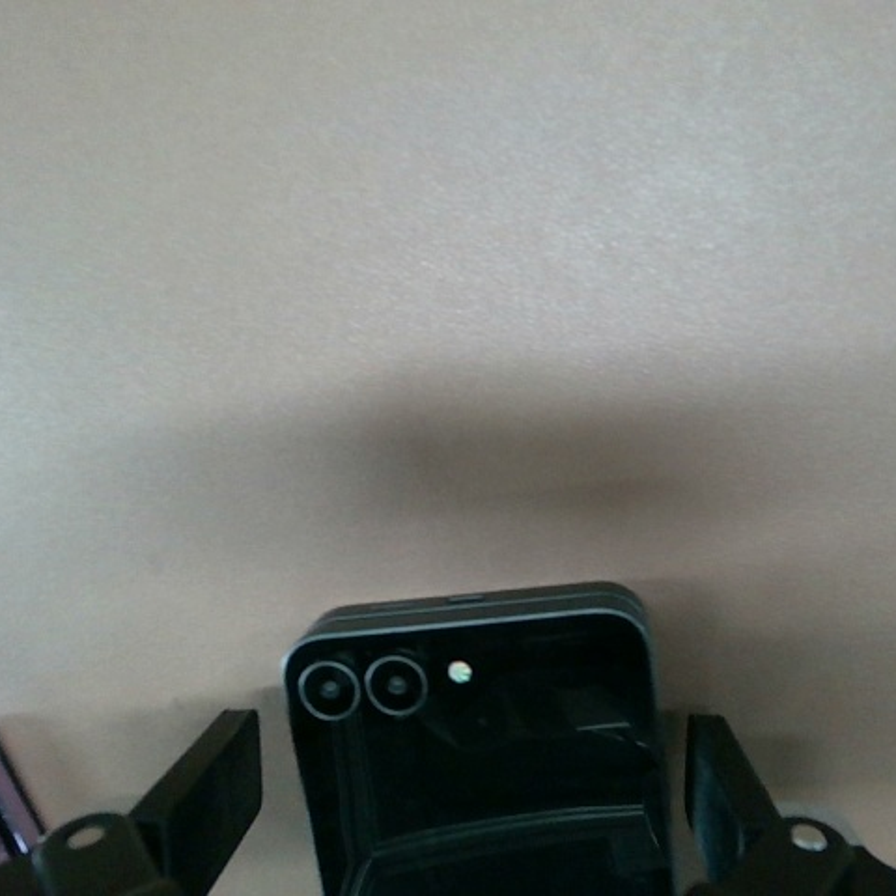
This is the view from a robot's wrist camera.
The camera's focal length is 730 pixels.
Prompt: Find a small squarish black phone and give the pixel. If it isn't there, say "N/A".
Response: (x=475, y=747)

